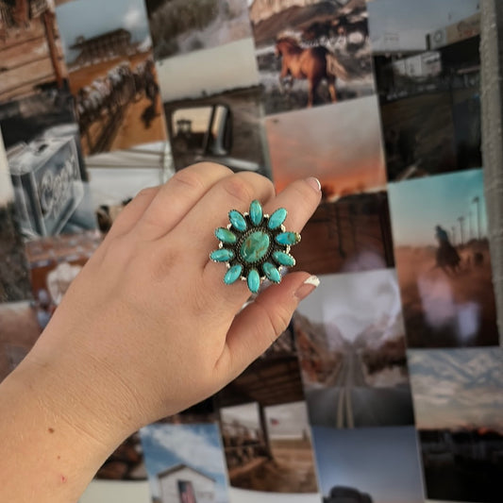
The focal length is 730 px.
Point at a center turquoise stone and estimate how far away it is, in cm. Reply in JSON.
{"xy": [255, 246], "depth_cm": 30.2}
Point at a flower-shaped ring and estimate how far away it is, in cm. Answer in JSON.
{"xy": [255, 246], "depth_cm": 30.2}
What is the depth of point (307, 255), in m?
0.42
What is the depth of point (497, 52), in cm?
36.5
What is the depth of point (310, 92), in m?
0.40
